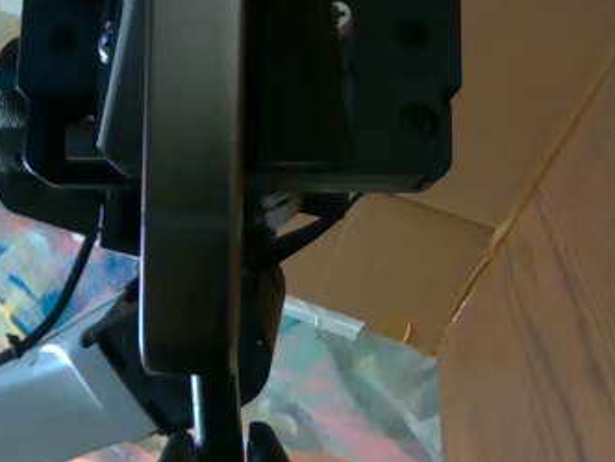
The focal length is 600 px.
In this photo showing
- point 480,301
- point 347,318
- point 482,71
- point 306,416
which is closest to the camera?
point 482,71

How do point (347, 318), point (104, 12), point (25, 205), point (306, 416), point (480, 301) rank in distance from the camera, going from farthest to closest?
1. point (306, 416)
2. point (347, 318)
3. point (480, 301)
4. point (25, 205)
5. point (104, 12)

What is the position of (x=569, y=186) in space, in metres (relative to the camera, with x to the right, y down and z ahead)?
(0.258, -0.044, 0.656)

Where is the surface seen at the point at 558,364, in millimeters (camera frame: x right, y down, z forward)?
(207, 113, 543)

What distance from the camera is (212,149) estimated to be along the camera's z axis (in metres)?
0.050

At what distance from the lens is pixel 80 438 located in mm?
250

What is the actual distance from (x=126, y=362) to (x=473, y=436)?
507 mm

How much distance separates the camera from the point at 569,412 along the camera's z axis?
1.639ft

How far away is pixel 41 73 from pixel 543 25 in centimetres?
62.8

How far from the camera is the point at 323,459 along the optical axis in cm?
105.1

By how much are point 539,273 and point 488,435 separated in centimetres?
16.8

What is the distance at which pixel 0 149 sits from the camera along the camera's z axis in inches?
8.19

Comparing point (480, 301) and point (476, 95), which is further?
point (480, 301)

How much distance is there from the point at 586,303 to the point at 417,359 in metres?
0.400

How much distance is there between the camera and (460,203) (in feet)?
2.543

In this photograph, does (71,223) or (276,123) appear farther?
(71,223)

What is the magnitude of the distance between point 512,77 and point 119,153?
649 millimetres

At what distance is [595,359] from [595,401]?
36 mm

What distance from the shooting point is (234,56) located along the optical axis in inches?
1.99

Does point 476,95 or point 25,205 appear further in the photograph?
point 476,95

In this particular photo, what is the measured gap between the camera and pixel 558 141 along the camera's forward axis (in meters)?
0.719

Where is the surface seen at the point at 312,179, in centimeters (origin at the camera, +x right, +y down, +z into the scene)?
(0.0, -1.0, 12.3)

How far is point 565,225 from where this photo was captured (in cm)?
63.2
